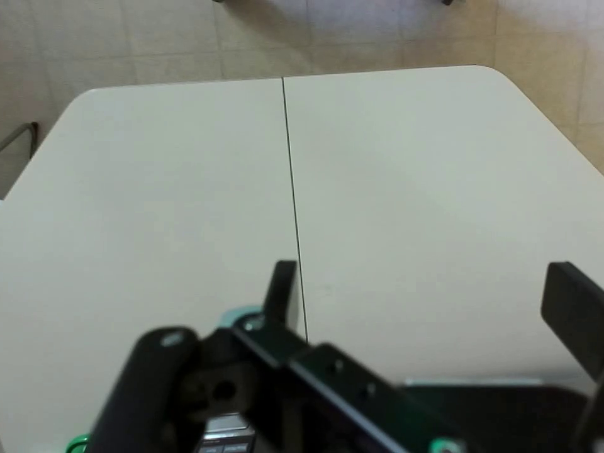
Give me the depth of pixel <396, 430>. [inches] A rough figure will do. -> 3 in
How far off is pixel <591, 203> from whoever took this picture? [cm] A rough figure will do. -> 51 cm
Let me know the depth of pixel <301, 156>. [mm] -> 525 mm
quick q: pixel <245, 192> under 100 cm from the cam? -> Yes
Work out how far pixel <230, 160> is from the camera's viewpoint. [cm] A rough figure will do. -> 53 cm
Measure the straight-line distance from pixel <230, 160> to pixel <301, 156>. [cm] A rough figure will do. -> 8 cm
